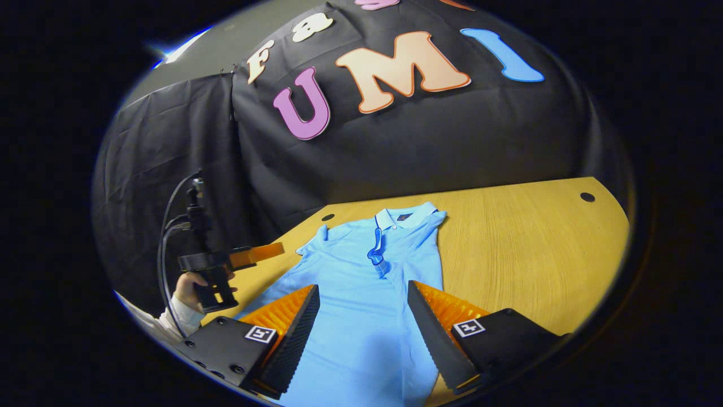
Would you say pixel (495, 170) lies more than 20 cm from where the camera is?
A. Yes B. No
A
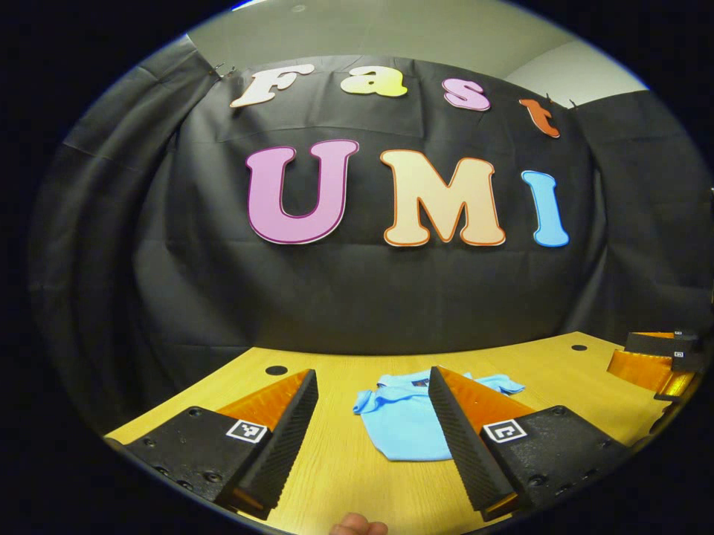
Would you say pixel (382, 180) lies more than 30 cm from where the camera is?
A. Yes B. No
A
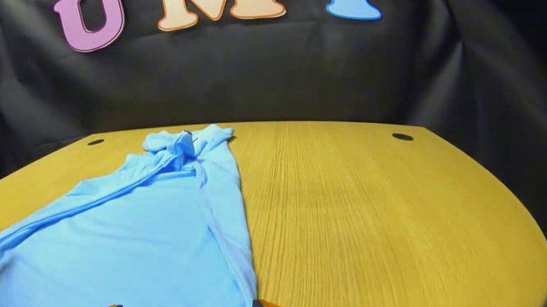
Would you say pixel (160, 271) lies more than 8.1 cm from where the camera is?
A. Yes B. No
A
